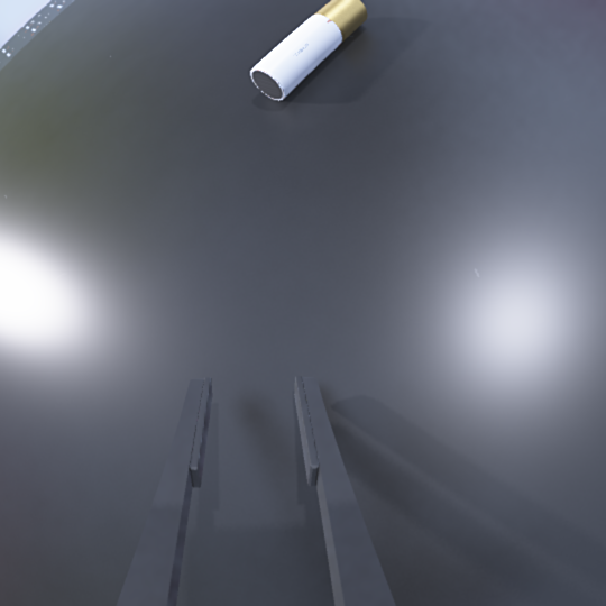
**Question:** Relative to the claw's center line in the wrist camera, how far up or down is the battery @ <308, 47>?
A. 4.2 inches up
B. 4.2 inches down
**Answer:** A. 4.2 inches up

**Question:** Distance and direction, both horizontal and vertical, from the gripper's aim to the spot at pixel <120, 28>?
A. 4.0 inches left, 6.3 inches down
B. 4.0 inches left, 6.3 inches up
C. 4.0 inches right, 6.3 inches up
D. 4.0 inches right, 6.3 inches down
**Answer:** B. 4.0 inches left, 6.3 inches up

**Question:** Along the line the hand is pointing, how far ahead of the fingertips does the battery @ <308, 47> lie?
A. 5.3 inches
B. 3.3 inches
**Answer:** B. 3.3 inches

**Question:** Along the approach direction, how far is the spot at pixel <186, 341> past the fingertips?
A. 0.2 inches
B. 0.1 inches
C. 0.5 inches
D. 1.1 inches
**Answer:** D. 1.1 inches

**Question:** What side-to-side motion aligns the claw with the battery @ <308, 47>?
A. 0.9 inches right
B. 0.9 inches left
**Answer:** A. 0.9 inches right

